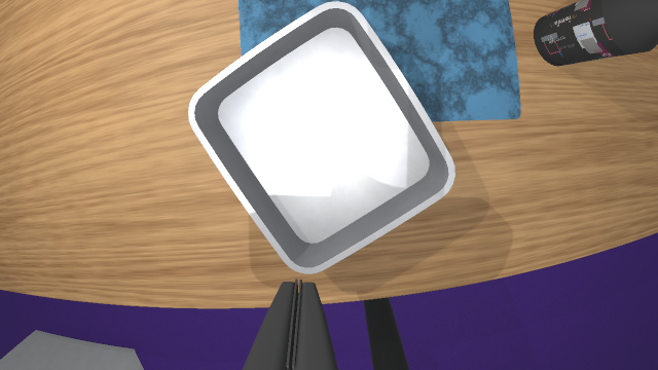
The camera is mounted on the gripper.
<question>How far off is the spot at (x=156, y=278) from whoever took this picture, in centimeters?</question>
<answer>About 36.8cm.</answer>
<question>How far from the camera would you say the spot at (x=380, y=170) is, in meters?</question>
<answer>About 0.331m.</answer>
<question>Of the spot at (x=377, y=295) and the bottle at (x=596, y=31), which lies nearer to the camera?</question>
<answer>The bottle at (x=596, y=31).</answer>
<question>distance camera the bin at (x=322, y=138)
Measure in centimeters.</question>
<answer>About 32.6cm.</answer>
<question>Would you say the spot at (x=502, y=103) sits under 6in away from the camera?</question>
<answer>No.</answer>
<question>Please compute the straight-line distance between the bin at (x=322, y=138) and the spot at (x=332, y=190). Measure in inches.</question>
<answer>About 2.2in.</answer>
